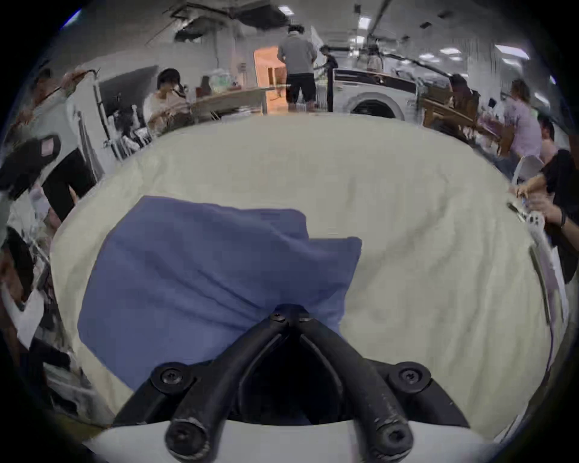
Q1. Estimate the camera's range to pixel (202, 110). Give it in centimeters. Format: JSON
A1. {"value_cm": 124.4}

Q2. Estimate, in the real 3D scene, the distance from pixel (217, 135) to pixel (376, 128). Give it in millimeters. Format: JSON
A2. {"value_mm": 430}

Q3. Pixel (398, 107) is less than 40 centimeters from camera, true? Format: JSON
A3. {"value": false}

